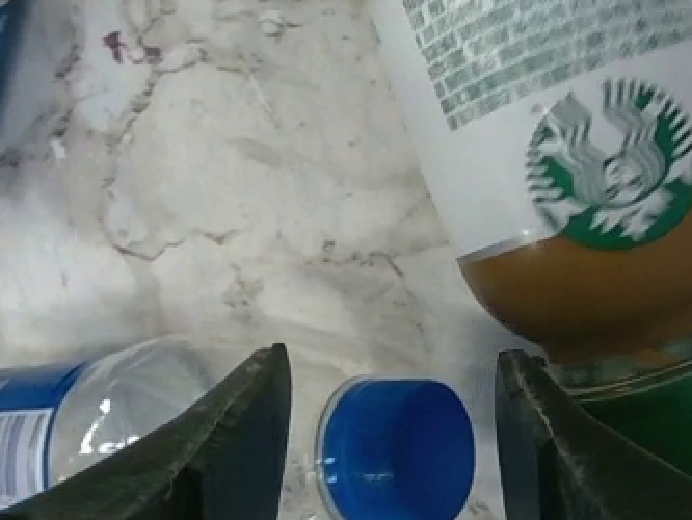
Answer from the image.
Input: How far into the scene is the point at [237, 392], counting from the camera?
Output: 4.9 in.
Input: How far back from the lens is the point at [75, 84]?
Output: 10.2 in.
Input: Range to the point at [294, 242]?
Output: 8.5 in.
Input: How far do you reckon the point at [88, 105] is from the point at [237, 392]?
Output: 6.3 in.
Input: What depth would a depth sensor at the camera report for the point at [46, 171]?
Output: 10.9 in.
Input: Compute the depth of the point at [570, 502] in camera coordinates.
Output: 3.1 in.
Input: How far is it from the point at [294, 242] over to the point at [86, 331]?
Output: 4.1 in.
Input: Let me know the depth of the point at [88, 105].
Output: 10.1 in.
